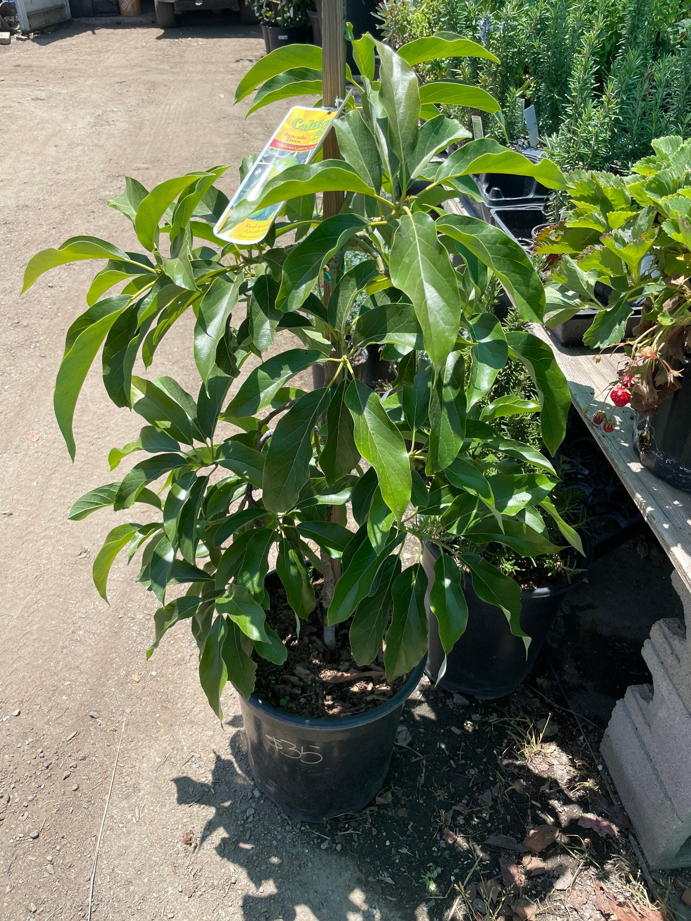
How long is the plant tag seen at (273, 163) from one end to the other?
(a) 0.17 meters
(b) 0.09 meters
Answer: a
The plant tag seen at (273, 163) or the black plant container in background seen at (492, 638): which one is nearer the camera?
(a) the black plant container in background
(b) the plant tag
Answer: b
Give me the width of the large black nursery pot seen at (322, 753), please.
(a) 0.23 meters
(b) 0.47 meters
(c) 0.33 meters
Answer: a
